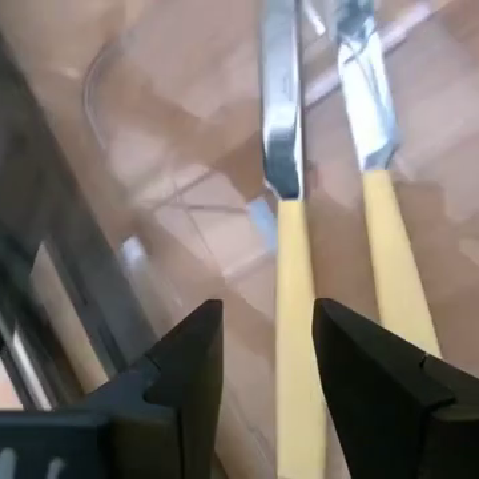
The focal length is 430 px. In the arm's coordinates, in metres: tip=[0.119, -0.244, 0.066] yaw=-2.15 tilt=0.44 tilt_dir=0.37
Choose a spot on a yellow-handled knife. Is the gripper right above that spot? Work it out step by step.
Yellow-handled knife: at (290, 288)
Where the gripper would land: (320, 270)
Offset right in the image: about -0.011 m
Offset up in the image: about -0.007 m
Image right, in the arm's axes = (cos(yaw), sin(yaw)) = (cos(-2.15), sin(-2.15)) = (-0.547, -0.837)
Image up, in the arm's axes = (-sin(yaw), cos(yaw)) = (0.837, -0.547)
Move = offset right * image right + offset up * image up = -0.011 * (-0.547, -0.837) + (-0.007) * (0.837, -0.547) = (0.000, 0.013) m
Target = tip + move = (0.119, -0.244) + (0.000, 0.013) = (0.119, -0.231) m
Length of the move = sqrt(0.000^2 + 0.013^2) = 0.013 m
Lined up (within 0.02 m)? 0.013 < 0.02, so yes
